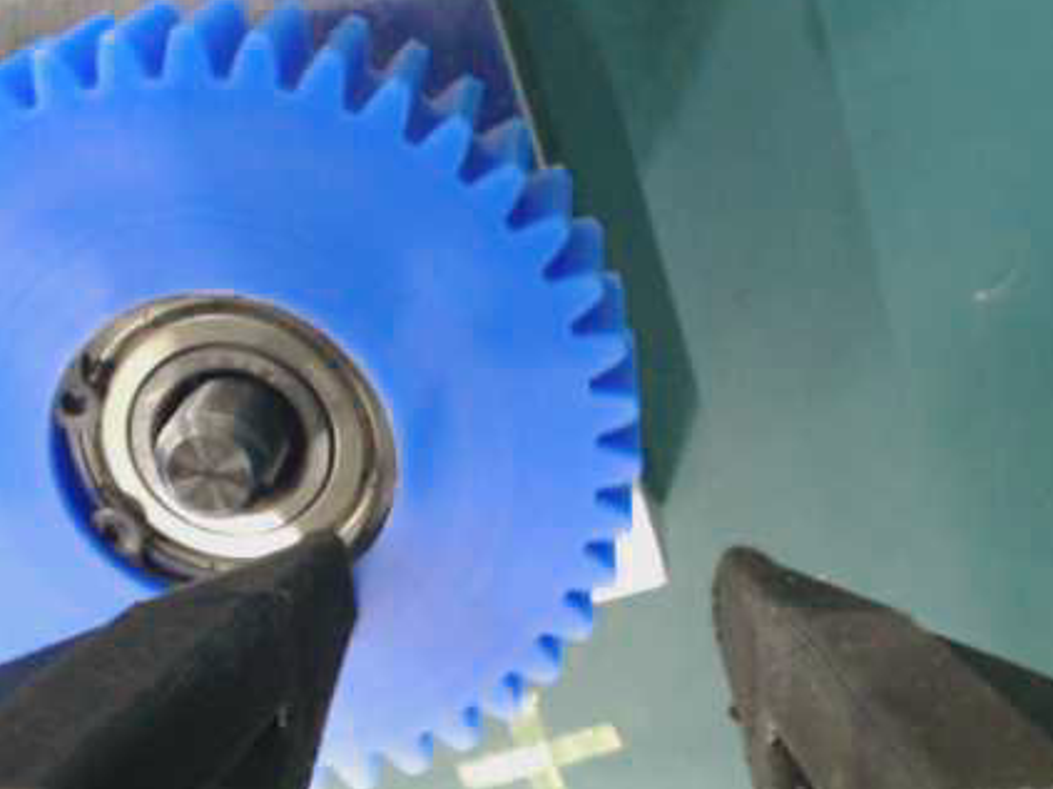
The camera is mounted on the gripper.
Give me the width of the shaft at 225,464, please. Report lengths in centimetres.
1.4 cm
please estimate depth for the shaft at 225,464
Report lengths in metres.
0.161 m
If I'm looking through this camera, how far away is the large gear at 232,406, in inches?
6.4 in
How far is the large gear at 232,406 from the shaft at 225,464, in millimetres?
6 mm
